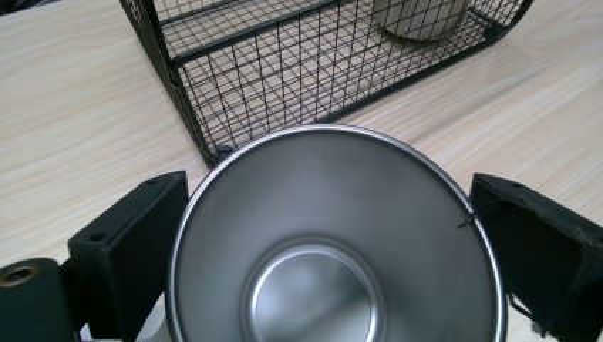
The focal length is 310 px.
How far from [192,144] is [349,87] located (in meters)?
0.141

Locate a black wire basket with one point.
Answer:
(299,79)

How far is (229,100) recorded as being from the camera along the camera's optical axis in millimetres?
265

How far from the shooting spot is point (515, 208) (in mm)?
75

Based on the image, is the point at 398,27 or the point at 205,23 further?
the point at 205,23

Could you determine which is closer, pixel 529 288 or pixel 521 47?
pixel 529 288

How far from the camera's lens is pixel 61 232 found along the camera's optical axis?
0.659ft

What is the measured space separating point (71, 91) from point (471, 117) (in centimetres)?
34.7

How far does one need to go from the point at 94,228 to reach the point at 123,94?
249mm

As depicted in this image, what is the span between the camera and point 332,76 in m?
0.275

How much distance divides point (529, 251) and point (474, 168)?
0.573 feet

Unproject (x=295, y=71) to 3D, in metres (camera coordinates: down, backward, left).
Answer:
(-0.091, -0.284, 0.006)

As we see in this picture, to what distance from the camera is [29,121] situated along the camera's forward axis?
0.254 metres

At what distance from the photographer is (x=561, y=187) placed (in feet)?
0.724

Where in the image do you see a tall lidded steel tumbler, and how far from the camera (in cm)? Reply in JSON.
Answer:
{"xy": [418, 19], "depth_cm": 27.4}

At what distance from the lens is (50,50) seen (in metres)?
0.305

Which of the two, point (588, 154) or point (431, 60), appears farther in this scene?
point (431, 60)

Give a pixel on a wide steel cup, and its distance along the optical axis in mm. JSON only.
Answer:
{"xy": [334, 250], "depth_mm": 123}

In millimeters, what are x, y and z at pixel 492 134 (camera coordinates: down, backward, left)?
(-29, -247, -154)

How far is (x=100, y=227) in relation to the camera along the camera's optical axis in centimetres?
6.4
